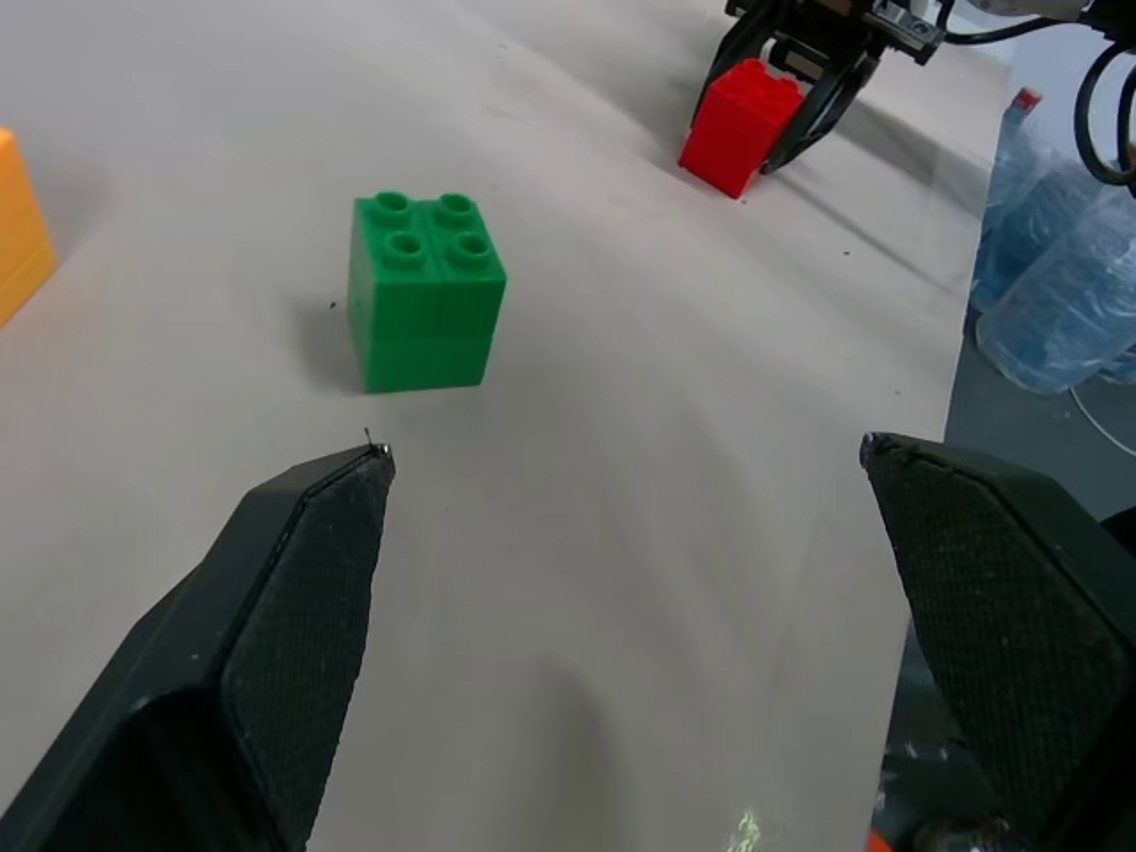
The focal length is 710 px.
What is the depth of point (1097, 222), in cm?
109.8
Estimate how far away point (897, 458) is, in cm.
9.2
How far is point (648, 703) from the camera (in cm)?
14.3
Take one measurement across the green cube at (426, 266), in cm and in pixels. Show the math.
Actual size ≈ 4.7 cm
Opposite edges: (426, 199), (426, 389)
Apparent size = 389 − 199 = 190 px
